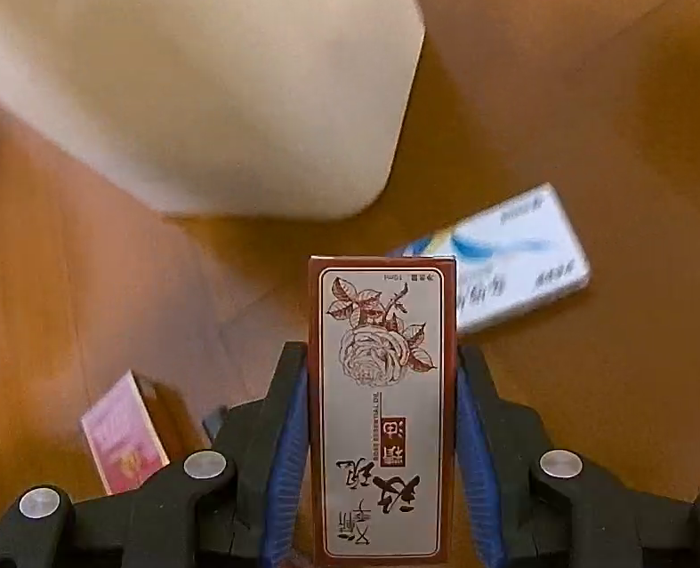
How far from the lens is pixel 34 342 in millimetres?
428

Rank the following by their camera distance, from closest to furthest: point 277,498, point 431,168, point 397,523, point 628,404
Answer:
1. point 277,498
2. point 397,523
3. point 628,404
4. point 431,168

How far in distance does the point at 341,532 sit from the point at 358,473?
0.015 meters

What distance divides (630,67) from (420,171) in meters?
0.146

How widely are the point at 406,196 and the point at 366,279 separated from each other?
210 millimetres

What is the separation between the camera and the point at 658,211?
256 millimetres

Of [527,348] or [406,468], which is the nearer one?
[406,468]

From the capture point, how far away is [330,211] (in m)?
0.330

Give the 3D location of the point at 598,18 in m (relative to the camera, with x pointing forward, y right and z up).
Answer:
(0.309, 0.161, 0.171)

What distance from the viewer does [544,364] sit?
0.256m

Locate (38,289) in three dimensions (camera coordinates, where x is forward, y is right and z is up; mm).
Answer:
(450, -281, -12)

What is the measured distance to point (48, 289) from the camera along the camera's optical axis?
1.458ft

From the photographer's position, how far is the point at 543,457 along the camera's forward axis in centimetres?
8.1

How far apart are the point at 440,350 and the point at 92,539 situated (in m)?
0.077

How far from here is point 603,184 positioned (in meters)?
0.273

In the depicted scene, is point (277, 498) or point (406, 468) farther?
point (406, 468)

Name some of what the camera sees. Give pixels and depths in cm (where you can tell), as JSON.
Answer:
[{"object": "small red-and-silver rose-printed box", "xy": [382, 405], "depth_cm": 11.7}, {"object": "blue-and-white medicine box", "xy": [519, 268]}, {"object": "red pack", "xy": [124, 428]}]

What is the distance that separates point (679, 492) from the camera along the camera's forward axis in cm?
20.6
